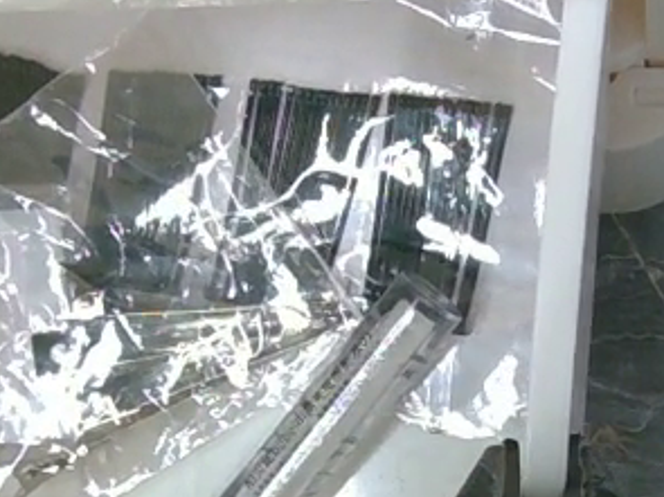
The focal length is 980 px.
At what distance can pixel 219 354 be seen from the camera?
204 millimetres

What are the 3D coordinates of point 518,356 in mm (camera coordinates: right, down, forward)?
(35, 20, 180)

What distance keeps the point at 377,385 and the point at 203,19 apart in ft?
0.272

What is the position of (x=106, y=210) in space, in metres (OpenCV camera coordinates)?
(-0.044, -0.007, 0.215)

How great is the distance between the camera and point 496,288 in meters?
0.183

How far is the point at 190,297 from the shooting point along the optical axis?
20.7cm

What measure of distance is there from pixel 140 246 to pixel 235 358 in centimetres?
3.0

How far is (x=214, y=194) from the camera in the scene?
0.207 meters

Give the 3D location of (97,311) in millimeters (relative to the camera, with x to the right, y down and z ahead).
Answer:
(-46, 14, 214)

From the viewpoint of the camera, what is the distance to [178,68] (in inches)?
8.37

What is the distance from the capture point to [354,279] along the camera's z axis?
7.66 inches

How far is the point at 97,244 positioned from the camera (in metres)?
0.215

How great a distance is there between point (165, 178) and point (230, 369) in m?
0.041

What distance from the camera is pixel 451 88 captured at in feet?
0.628

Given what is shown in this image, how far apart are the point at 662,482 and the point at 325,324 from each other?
11.3 centimetres

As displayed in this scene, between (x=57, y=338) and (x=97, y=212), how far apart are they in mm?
27

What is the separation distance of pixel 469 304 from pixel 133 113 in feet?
0.264

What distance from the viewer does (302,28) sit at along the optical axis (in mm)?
204
